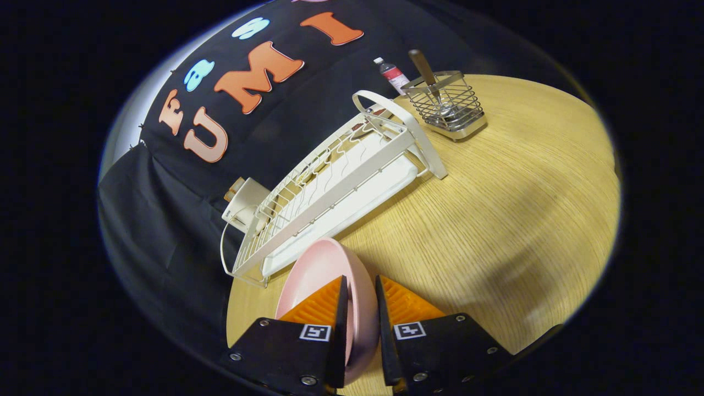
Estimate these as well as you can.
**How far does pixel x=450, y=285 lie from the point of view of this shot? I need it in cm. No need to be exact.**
Maybe 12 centimeters.

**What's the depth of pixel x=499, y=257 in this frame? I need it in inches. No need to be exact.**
Pixel x=499, y=257 sits about 4 inches away.

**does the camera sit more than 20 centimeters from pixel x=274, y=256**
yes

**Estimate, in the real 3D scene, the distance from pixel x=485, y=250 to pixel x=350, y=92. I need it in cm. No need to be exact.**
Best guess: 75 centimeters.

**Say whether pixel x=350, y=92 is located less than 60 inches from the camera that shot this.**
yes

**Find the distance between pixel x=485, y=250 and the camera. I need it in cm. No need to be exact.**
That's 12 centimeters.

